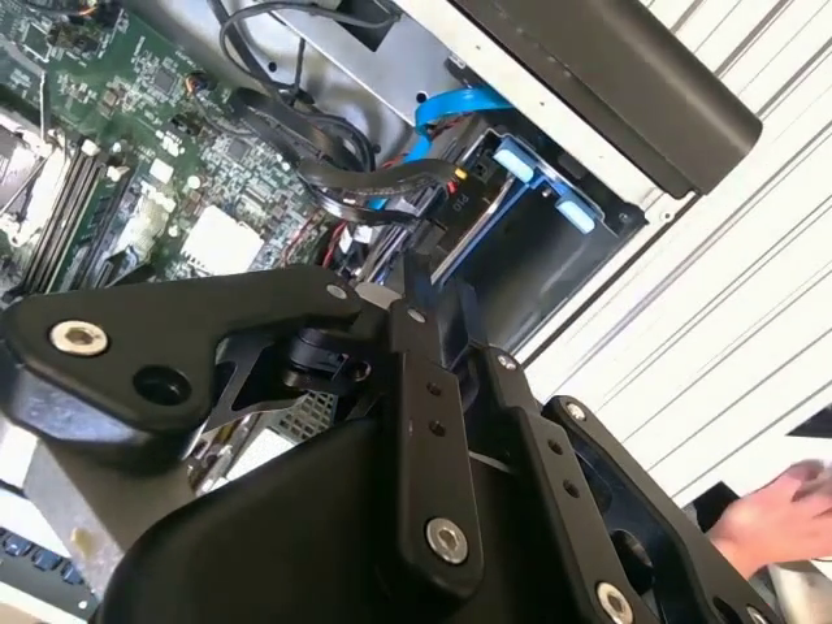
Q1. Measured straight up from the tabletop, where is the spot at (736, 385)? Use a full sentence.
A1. The spot at (736, 385) is 0.0 centimeters above the tabletop.

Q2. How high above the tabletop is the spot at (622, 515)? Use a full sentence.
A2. Measured up from the tabletop, the spot at (622, 515) is at 27.2 centimeters.

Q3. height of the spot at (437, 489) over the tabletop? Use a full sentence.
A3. Measured up from the tabletop, the spot at (437, 489) is at 29.4 centimeters.

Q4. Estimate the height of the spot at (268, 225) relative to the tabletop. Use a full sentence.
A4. Relative to the tabletop, the height of the spot at (268, 225) is 1.5 centimeters.

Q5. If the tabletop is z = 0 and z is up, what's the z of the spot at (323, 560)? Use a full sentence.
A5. Relative to the tabletop, the height of the spot at (323, 560) is 30.6 centimeters.

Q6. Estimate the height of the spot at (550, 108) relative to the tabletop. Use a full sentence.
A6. The spot at (550, 108) is 16.1 centimeters above the tabletop.

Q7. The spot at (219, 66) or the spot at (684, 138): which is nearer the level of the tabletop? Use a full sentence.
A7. Of the spot at (219, 66) and the spot at (684, 138), the spot at (219, 66) is lower.

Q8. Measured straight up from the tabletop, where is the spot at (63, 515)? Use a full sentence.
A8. Relative to the tabletop, the height of the spot at (63, 515) is 30.5 centimeters.

